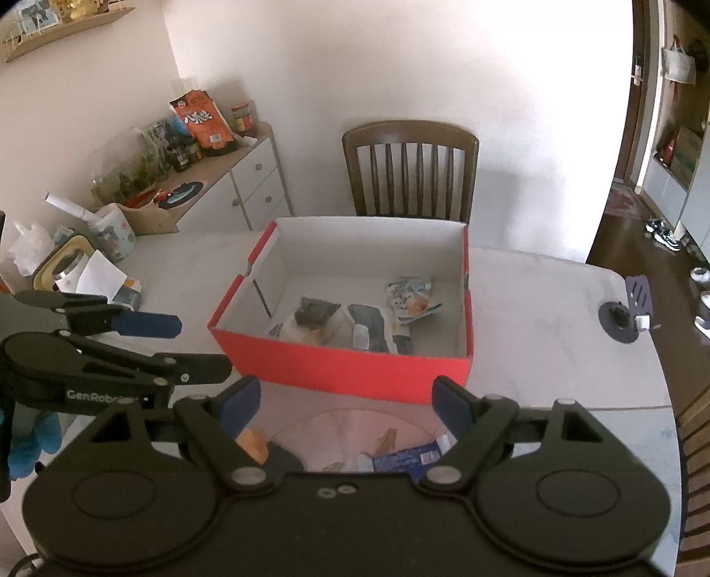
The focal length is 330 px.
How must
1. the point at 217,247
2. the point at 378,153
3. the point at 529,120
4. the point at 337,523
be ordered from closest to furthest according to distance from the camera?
the point at 337,523
the point at 217,247
the point at 529,120
the point at 378,153

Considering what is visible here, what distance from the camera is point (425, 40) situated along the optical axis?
0.69 meters

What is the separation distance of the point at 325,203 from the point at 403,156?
1.271ft

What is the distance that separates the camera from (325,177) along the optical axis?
115.4 cm

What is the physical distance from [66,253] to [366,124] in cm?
92.7

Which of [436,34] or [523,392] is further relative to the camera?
[436,34]

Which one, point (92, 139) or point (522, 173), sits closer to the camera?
point (92, 139)

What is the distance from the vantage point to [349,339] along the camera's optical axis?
0.36 metres

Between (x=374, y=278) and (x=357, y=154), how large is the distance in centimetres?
69.3

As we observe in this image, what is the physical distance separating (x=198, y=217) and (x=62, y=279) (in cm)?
39.5

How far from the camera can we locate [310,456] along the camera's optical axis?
0.32m

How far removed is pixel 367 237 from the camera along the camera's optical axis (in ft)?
1.42

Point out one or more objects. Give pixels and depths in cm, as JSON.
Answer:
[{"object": "blue packet", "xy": [406, 455], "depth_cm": 29.6}, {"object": "red cardboard box", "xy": [346, 369], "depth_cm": 31.0}, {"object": "dark round socket", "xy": [619, 320], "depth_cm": 35.4}, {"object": "white sideboard", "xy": [222, 191], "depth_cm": 84.4}, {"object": "wooden chair", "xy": [411, 169], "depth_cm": 101.0}, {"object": "cup", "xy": [80, 275], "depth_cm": 46.3}]

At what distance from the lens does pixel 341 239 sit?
443mm

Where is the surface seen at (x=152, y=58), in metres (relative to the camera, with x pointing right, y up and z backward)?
(-0.671, 0.856, -0.756)

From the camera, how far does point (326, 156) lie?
108.7cm

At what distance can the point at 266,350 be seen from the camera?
0.32 m

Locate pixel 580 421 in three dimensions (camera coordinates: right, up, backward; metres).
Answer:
(0.063, -0.031, -0.067)
